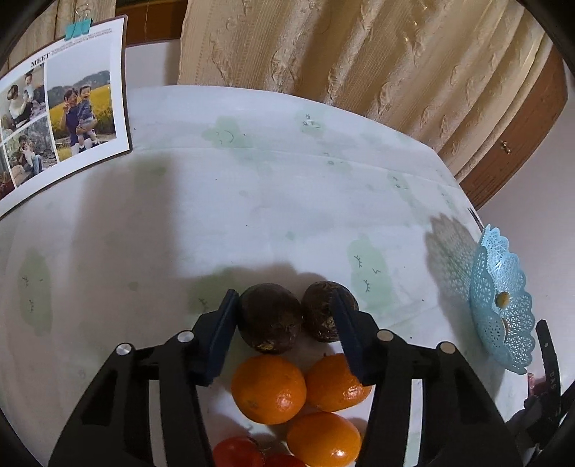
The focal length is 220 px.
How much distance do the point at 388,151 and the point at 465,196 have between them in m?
0.25

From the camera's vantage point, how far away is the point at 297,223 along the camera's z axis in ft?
0.59

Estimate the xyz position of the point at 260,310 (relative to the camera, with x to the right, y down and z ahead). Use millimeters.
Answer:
(-12, 37, 107)

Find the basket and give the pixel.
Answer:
(503, 305)

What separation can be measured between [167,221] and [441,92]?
0.79 meters

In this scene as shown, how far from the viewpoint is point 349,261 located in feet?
0.57

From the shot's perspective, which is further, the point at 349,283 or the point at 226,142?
the point at 226,142

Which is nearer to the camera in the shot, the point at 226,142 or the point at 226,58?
the point at 226,142

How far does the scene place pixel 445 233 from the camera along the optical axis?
250 millimetres

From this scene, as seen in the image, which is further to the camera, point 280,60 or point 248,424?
point 280,60

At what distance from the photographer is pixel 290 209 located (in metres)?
0.18

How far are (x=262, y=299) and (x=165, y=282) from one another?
6.6cm

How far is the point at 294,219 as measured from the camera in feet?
0.59

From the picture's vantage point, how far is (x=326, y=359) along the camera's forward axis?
10.5 cm

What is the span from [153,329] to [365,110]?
0.64m

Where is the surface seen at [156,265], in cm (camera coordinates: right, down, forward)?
(-8.5, 1.9, 12.8)

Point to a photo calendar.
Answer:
(61,108)

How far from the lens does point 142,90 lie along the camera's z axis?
18.7 centimetres

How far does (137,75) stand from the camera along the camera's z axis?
34.5 centimetres
